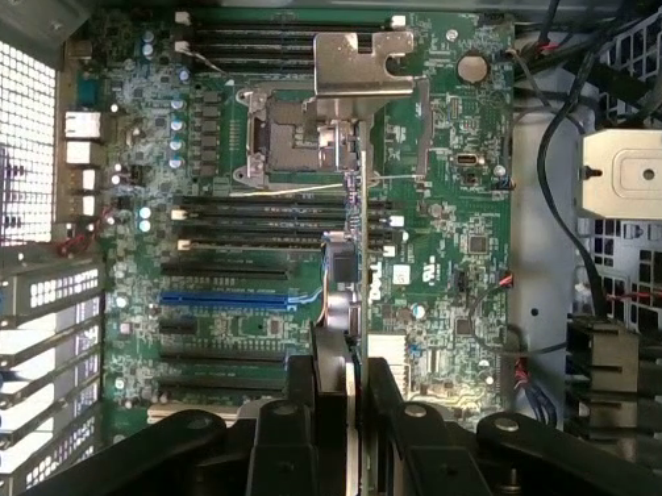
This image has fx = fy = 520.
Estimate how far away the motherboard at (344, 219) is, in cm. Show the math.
Physical span ≈ 28.6 cm
Edge pixels: (101, 225), (509, 215)
Apparent span = √((509 − 101)² + (225 − 215)²) = 408 px
Distance = focal length × physical span / apparent span = 520 × 28.6 / 408 = 36.5 cm
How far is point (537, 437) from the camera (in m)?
0.096
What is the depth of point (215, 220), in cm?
36.2
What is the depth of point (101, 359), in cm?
37.0
